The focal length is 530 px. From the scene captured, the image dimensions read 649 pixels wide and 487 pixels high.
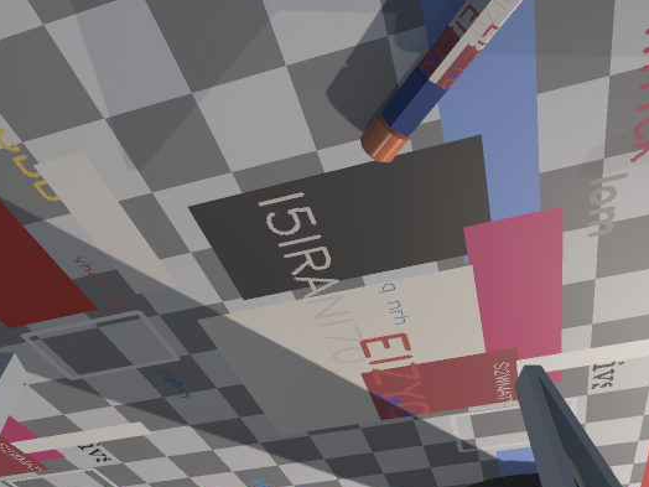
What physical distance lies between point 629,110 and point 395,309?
0.095 meters

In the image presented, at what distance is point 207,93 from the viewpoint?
135mm

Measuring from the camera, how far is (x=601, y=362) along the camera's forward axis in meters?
0.214

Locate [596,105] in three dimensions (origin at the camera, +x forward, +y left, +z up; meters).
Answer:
(0.137, -0.070, 0.035)

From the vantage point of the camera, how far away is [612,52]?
0.128 meters

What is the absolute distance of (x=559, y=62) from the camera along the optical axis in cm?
13.0

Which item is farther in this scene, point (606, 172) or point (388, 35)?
point (606, 172)

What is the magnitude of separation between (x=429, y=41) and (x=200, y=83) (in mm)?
57

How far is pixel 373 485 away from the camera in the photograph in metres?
0.291

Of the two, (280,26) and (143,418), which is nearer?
(280,26)

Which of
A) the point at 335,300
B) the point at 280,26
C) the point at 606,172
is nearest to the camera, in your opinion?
the point at 280,26

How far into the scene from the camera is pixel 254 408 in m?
0.237

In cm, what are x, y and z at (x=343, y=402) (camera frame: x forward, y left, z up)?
(23.4, -0.8, -7.0)

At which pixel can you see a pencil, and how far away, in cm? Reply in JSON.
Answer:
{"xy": [456, 48], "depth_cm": 11.8}

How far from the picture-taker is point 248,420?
24.5 cm

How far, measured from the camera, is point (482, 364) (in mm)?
215

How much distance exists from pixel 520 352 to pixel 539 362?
1.1 cm
